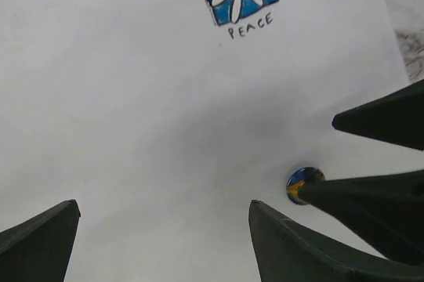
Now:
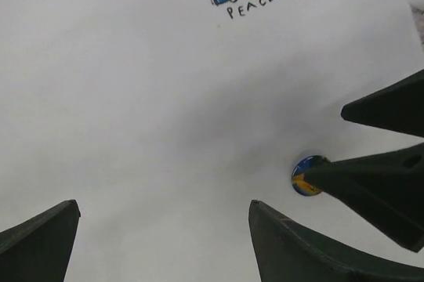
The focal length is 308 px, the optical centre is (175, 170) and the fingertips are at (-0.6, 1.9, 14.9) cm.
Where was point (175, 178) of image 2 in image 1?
[174, 185]
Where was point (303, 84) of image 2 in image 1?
[296, 100]
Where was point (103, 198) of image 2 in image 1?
[104, 202]
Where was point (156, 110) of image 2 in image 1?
[158, 120]
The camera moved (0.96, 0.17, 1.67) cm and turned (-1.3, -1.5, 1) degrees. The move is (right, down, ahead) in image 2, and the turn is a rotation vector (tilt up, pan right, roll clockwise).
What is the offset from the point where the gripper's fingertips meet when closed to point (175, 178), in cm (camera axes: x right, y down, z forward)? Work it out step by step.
In image 1: (174, 185)
Lens distortion: small
Corrected for the turn = (174, 185) rotated by (1.3, 1.5, -1) degrees = (182, 178)
Disparity in x = 182 - 175 = 7 px, too small to triangulate
Depth: about 29.3 cm
Right of the camera = (x - centre x) * depth / focal length = (175 - 175) * 29.3 / 308 = 0.0 cm
Down from the camera = (y - centre y) * depth / focal length = (178 - 170) * 29.3 / 308 = 0.8 cm
Offset = (right, down, depth) - fingertips = (0.0, 0.8, 29.3) - (-0.6, 1.9, 14.9) = (0.6, -1.1, 14.4) cm
Would closing now pinch that exact spot? no
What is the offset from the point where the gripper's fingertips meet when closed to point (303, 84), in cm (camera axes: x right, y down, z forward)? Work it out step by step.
In image 1: (296, 100)
Lens distortion: small
Corrected for the turn = (296, 100) rotated by (1.3, 1.5, -1) degrees = (305, 90)
Disparity in y = 90 - 84 = 6 px, too small to triangulate
Depth: about 30.1 cm
Right of the camera: about 12.7 cm
Down from the camera: about -8.5 cm
Offset = (right, down, depth) - fingertips = (12.7, -8.5, 30.1) - (-0.6, 1.9, 14.9) = (13.3, -10.4, 15.2) cm
Would closing now pinch that exact spot? no
